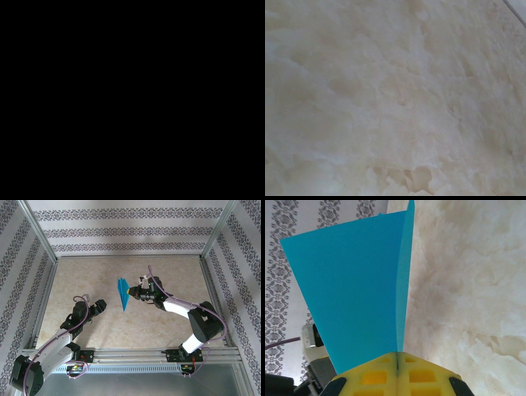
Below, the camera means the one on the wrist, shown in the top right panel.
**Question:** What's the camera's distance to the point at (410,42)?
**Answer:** From the lens, the point at (410,42) is about 32 cm away.

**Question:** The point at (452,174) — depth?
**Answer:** Looking through the camera, the point at (452,174) is about 30 cm away.

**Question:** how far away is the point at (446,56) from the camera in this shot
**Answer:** The camera depth at the point at (446,56) is 37 cm.

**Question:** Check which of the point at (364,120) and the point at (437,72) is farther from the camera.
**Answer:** Looking at the point at (364,120) and the point at (437,72), the one further back is the point at (437,72).

